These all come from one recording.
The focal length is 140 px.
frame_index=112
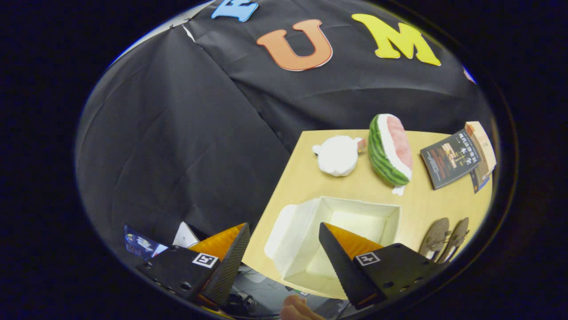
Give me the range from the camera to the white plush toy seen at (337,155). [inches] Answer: 18.1 in
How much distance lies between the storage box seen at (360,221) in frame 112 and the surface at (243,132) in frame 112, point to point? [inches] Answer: 31.9 in
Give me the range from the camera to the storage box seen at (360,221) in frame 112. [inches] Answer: 14.2 in
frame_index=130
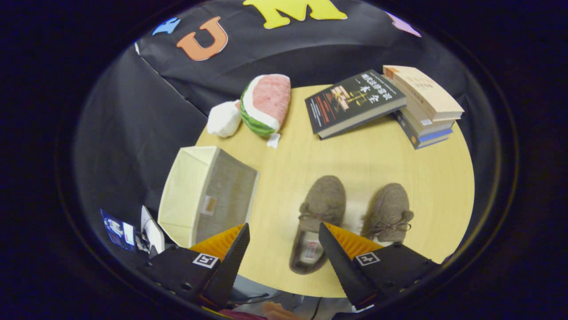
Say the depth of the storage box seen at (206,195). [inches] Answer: 9.5 in
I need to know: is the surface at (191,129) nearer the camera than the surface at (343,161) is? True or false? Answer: false
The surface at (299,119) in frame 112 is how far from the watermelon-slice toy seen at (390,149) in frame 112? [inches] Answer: 23.4 in
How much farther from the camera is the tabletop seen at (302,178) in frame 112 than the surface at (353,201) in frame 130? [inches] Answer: 12.6 in
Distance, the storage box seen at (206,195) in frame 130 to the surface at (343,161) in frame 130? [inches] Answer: 12.4 in
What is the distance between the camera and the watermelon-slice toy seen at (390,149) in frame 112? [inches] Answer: 13.4 in
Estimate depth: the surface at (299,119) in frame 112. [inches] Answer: 32.5 in
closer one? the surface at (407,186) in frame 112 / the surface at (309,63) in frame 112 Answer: the surface at (407,186) in frame 112
